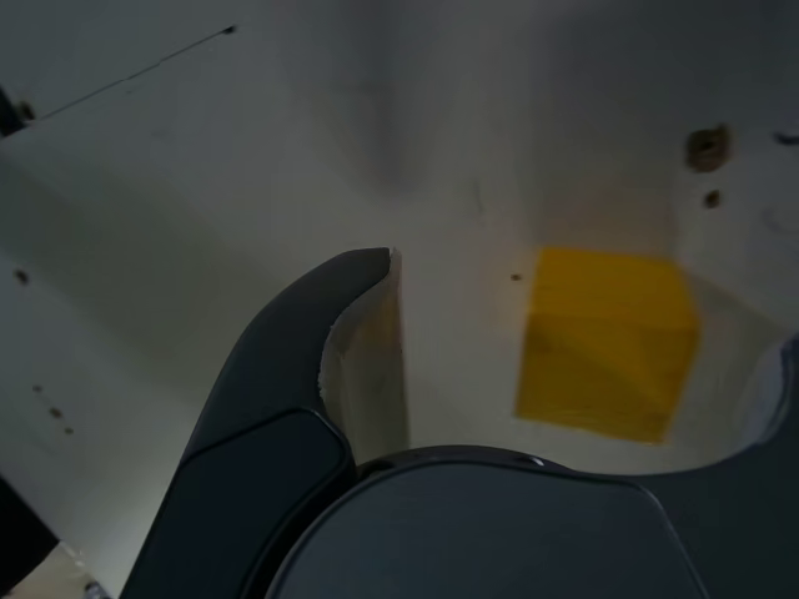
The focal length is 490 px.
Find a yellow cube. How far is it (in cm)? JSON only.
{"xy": [607, 341], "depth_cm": 11.3}
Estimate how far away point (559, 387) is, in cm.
12.0
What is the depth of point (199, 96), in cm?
17.2
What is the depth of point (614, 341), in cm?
11.3
